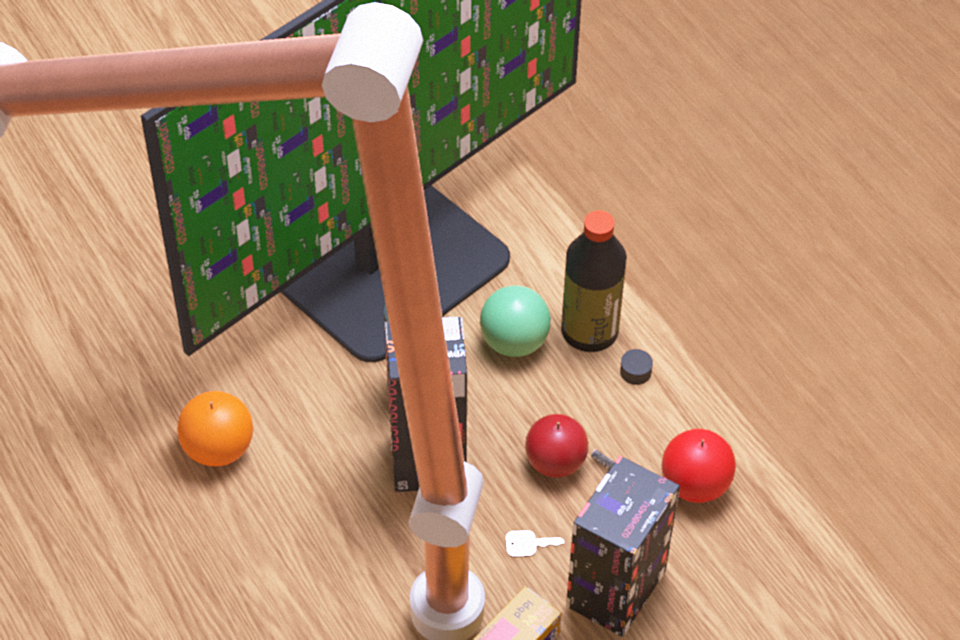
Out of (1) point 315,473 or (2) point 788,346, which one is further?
(2) point 788,346

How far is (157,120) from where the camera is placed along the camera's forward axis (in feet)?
5.560

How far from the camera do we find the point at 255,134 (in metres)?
1.809

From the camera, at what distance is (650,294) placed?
122.99 inches

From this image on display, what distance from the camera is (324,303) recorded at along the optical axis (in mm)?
2108

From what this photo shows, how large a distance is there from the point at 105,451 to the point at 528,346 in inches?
17.48

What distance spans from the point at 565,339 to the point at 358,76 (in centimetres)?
83.4

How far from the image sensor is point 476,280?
6.984 ft

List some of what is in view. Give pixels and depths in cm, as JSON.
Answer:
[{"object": "ball", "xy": [515, 321], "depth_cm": 202.4}, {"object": "bottle", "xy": [593, 285], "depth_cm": 199.4}]

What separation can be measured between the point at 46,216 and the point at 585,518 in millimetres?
768

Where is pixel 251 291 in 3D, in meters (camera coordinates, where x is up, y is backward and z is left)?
(0.028, -1.961, 0.227)

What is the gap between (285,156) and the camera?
1.865m

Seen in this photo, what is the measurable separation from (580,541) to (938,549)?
120.1cm

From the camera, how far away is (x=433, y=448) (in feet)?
5.367

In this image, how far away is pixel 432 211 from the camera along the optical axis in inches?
86.15

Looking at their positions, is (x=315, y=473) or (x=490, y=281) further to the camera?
(x=490, y=281)

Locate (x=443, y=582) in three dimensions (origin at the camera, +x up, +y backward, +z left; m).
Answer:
(-0.240, -1.806, 0.033)

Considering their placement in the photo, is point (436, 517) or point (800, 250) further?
point (800, 250)
